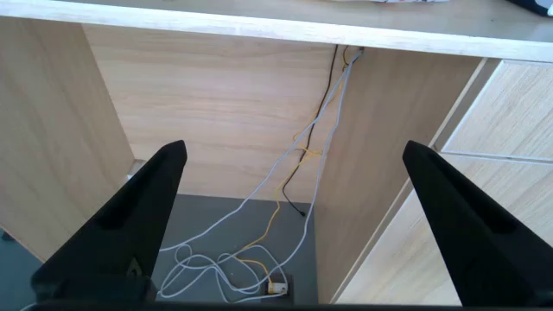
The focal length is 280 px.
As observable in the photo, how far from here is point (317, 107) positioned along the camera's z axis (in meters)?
0.942

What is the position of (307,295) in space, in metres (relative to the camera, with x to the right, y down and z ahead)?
(0.109, 0.486, 1.067)

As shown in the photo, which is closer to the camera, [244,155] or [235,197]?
[244,155]

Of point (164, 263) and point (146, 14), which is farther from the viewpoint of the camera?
point (164, 263)

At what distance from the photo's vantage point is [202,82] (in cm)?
90.7

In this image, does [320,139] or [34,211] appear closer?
[34,211]

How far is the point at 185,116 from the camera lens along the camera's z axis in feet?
3.296

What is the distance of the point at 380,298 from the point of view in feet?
2.548

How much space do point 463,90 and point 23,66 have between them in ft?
2.772

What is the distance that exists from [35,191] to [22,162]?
0.082 meters

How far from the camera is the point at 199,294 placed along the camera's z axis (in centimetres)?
105.9

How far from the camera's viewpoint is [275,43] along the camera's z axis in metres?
0.816

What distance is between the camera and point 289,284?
1.084 meters

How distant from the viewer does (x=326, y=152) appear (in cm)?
106.5

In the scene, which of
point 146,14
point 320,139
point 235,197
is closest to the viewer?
point 146,14

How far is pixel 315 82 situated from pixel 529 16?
0.606m

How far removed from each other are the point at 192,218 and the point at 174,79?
59.9cm

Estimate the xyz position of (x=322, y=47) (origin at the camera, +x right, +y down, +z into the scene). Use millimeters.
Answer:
(126, -320, 810)

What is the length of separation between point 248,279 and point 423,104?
902 millimetres

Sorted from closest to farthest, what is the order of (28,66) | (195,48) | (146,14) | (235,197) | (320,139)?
(146,14), (28,66), (195,48), (320,139), (235,197)

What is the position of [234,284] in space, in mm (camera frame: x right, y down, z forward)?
(-156, 449, 1077)

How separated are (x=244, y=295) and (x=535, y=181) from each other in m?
0.934

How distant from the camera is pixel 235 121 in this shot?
100.6cm
